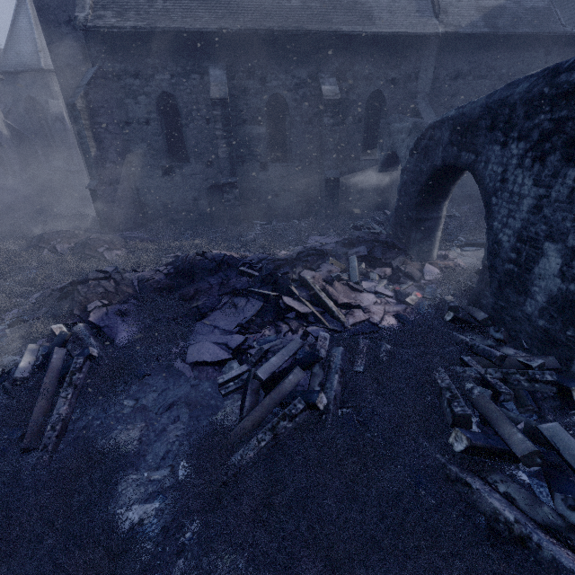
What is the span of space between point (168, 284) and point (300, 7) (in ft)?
38.5

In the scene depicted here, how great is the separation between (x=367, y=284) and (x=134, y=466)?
20.1ft

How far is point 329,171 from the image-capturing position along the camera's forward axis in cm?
1220

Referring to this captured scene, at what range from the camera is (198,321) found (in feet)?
20.1

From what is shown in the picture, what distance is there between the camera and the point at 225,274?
7555 mm

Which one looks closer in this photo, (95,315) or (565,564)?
(565,564)

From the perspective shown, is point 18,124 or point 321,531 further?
point 18,124

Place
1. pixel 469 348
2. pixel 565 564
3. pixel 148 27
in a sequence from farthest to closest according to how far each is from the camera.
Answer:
pixel 148 27 > pixel 469 348 > pixel 565 564

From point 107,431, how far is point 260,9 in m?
14.2

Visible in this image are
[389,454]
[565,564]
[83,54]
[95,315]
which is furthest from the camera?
[83,54]

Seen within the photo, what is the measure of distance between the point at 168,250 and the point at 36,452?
7378mm

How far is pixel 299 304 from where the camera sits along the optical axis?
20.4ft

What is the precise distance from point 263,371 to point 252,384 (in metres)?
0.27

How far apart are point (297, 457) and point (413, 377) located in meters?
2.20

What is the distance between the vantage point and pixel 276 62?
443 inches

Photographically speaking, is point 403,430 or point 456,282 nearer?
point 403,430

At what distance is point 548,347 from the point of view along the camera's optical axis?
4.31 metres

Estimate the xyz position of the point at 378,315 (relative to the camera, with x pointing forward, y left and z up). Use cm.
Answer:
(601, -191, -59)

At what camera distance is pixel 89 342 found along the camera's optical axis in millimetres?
5305

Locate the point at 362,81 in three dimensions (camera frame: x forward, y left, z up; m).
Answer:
(11.95, -3.12, 8.57)

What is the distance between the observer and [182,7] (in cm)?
1041

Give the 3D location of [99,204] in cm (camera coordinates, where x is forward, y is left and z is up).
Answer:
(1145, 750, 331)

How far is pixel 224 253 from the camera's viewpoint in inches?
317
